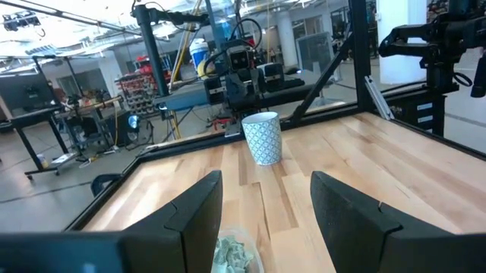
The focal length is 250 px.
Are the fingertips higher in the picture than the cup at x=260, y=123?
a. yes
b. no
b
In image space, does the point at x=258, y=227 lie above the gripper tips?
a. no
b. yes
a
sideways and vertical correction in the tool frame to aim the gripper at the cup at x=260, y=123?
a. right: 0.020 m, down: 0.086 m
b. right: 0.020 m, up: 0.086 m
a
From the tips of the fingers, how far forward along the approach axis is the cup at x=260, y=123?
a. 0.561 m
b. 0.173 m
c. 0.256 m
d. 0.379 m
d
